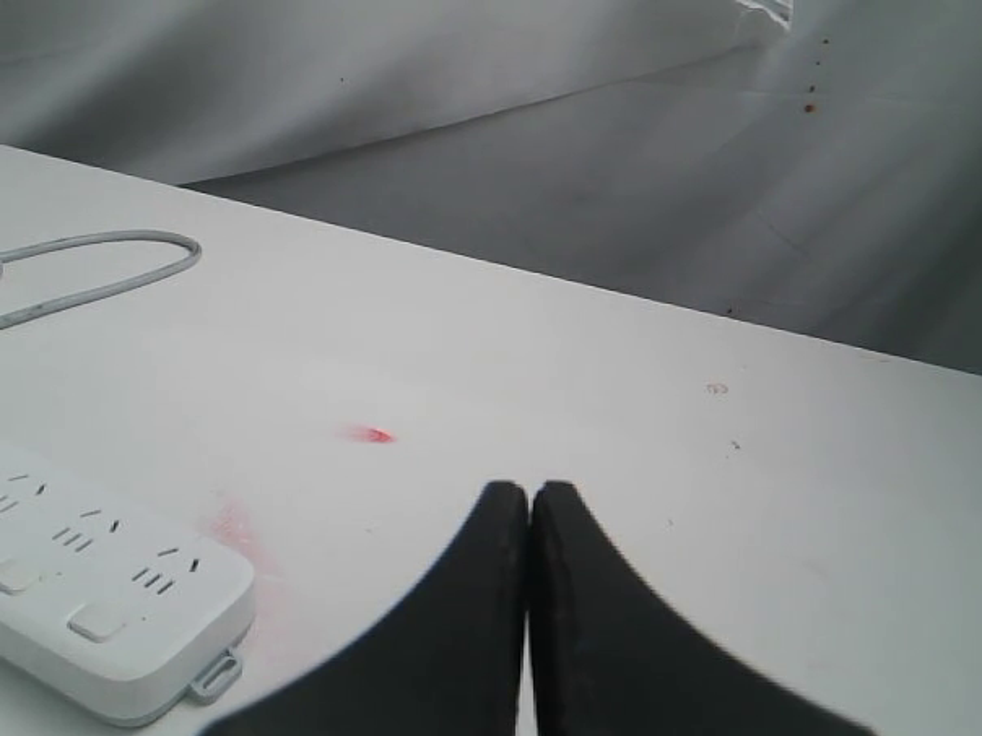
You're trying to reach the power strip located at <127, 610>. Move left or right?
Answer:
left
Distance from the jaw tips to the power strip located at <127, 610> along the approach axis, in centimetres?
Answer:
12.9
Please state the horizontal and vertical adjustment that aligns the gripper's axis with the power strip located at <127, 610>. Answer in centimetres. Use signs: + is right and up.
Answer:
-13.3, -10.3
